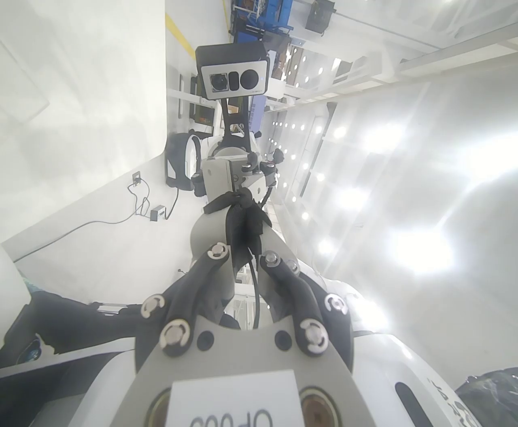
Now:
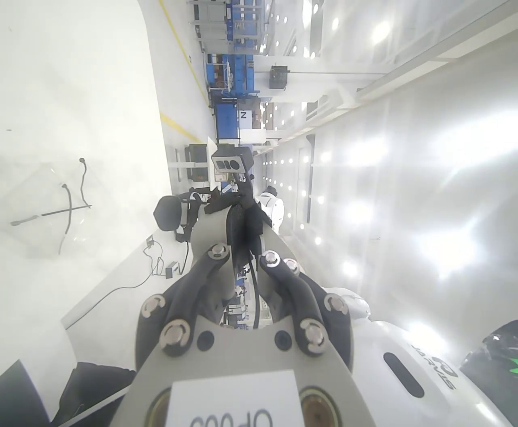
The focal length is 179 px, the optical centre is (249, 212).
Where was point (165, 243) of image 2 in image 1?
[153, 184]
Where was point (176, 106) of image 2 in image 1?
[188, 14]
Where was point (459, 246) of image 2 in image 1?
[433, 251]
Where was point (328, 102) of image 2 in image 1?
[364, 68]
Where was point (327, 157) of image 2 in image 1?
[341, 133]
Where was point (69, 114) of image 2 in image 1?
out of view
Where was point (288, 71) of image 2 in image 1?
[333, 10]
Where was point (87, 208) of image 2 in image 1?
out of view
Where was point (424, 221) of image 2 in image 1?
[411, 222]
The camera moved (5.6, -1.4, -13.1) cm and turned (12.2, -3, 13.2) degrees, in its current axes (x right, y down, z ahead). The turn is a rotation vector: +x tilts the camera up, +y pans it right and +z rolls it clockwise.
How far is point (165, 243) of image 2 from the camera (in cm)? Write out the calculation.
Match in image 1: (153, 184)
Lens distortion: small
With the camera's turn undone = (153, 184) rotated by (-12.2, 3, -13.2) degrees = (165, 243)
Shift in x = 165 - 165 = 0 px, too small to triangulate
Estimated depth ≈ 212.3 cm
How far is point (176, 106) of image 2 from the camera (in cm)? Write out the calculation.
Match in image 1: (188, 14)
Lens distortion: small
With the camera's turn undone = (188, 14) rotated by (-12.2, 3, -13.2) degrees = (176, 99)
Shift in y = 99 - 106 = -7 px, too small to triangulate
Estimated depth ≈ 263.5 cm
